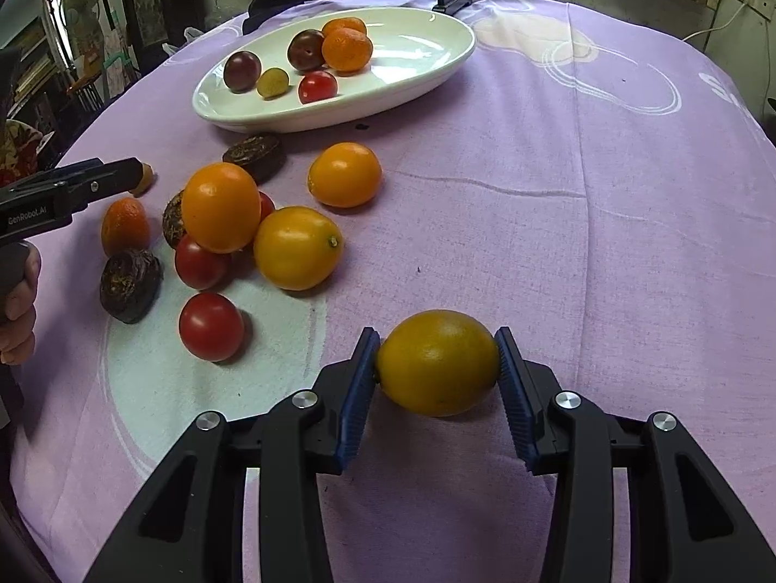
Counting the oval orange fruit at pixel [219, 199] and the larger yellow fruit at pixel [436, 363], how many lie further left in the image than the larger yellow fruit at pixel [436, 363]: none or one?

One.

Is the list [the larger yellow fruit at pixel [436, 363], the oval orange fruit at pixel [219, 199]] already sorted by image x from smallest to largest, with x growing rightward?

No.

